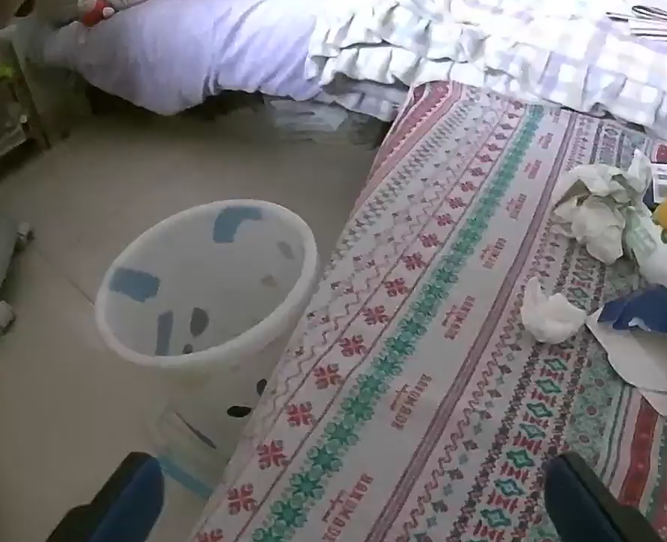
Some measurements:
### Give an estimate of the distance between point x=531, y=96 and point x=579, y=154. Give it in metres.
0.094 metres

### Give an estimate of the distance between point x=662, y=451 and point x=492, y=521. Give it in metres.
0.115 metres

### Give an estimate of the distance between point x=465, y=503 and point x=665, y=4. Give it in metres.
0.570 metres

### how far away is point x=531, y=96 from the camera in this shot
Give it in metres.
0.471 metres

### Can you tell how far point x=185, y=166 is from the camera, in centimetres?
110.3 centimetres

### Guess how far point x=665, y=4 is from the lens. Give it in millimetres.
366 millimetres

